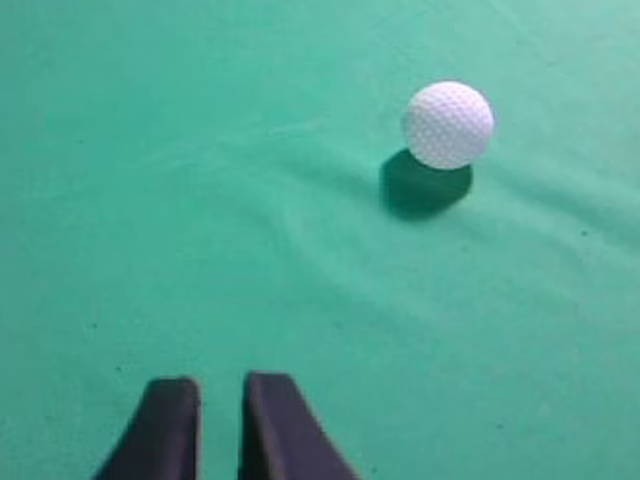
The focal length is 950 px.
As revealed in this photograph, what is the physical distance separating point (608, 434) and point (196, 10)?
31.3cm

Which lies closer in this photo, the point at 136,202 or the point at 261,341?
the point at 261,341

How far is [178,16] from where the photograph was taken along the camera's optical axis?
0.529 meters

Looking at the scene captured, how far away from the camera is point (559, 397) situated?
14.82 inches

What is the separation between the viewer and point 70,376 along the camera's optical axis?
14.59 inches

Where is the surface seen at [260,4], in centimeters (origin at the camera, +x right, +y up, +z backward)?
(-3.4, 13.4, -53.9)

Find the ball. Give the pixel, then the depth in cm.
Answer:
(449, 122), 42.7 cm

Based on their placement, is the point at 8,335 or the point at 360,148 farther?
the point at 360,148

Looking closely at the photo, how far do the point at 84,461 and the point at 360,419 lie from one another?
104 mm

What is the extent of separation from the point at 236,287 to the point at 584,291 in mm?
143

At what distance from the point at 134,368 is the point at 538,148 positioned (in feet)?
0.721

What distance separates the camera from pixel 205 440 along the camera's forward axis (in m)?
0.356

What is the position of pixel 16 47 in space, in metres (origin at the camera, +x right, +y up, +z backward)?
(-0.167, 0.106, -0.507)

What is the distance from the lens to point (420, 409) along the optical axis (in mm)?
369

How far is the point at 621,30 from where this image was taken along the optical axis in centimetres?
52.9

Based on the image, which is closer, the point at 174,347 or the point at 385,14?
the point at 174,347

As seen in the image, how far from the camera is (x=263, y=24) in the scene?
20.73 inches

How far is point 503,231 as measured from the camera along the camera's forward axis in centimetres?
43.0
